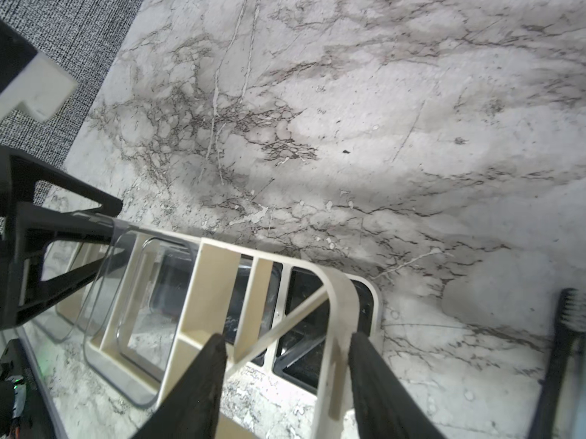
[INFO] fingertip offset to the toothbrush at (584,408): Right by 15.2 cm / down by 5.6 cm / forward by 1.2 cm.
